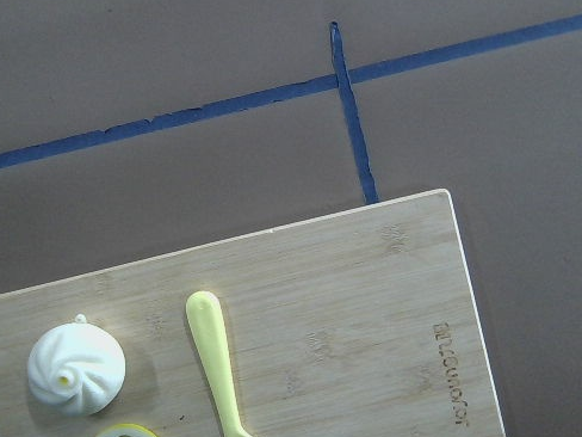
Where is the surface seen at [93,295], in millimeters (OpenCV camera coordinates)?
(-129, 50, 356)

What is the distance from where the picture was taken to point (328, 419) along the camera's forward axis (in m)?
0.363

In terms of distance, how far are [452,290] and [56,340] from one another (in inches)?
9.95

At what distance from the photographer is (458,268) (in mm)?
370

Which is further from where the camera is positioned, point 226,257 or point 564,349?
point 564,349

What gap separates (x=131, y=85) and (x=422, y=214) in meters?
0.213

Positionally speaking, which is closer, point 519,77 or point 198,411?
point 198,411

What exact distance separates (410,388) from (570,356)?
0.381 feet

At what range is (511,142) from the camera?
0.389 meters

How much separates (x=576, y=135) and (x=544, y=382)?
0.558 ft

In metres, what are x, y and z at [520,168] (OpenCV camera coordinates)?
(0.156, -0.033, 0.389)

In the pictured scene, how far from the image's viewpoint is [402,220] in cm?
36.8

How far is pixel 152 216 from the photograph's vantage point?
0.373m

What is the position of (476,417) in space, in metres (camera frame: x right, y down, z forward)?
(0.122, 0.131, 0.369)

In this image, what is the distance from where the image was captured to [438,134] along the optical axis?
0.386 meters

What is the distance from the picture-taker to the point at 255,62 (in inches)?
14.94

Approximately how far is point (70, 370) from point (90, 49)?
0.212m

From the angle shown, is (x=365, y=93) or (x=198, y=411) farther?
(x=365, y=93)

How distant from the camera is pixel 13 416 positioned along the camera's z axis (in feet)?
1.152

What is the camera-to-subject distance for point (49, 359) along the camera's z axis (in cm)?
32.2

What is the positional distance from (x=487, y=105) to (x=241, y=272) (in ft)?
0.661
